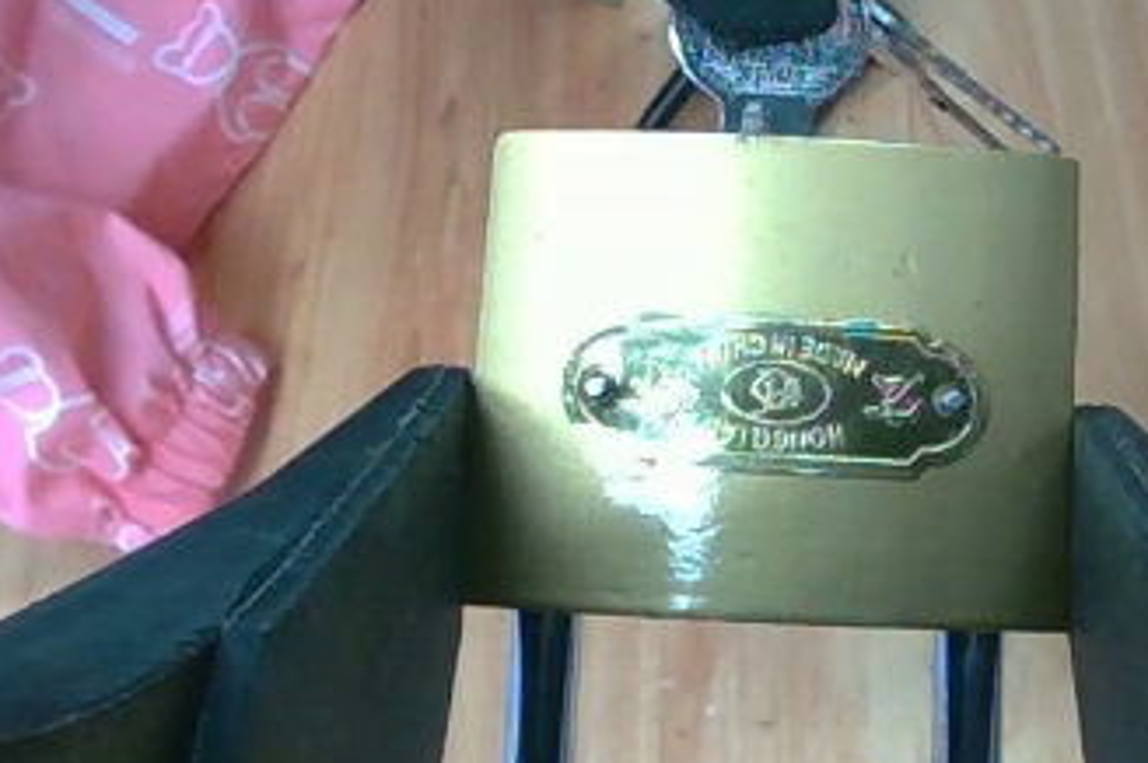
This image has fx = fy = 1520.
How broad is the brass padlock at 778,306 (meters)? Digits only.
0.05

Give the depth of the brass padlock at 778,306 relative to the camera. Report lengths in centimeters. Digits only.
14

